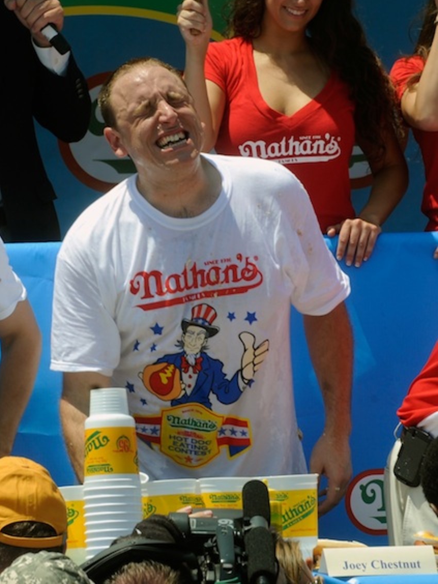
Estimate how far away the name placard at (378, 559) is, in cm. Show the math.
Edge pixels: (320, 563), (435, 558)
Physical span across the view ~ 26.6 cm
Span in the image = sqrt((435 - 320)**2 + (563 - 558)**2) = 115 px
Focal length ~ 3300 px
Depth = focal length * physical span / span in the image = 3300 * 26.6 / 115 = 763.3 cm
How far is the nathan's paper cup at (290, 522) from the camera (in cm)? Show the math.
Edge pixels: (305, 474), (305, 559)
Physical span across the view ~ 20.4 cm
Span in the image = 559 - 474 = 85 px
Depth = focal length * physical span / span in the image = 3300 * 20.4 / 85 = 792.0 cm
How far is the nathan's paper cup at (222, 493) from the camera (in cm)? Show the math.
Edge pixels: (198, 479), (252, 479)
Physical span across the view ~ 13.0 cm
Span in the image = 252 - 198 = 54 px
Depth = focal length * physical span / span in the image = 3300 * 13.0 / 54 = 794.4 cm
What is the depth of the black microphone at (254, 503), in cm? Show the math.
Edge pixels: (249, 481), (269, 526)
Physical span across the view ~ 10.2 cm
Span in the image = sqrt((269 - 249)**2 + (526 - 481)**2) = 49 px
Depth = focal length * physical span / span in the image = 3300 * 10.2 / 49 = 686.9 cm
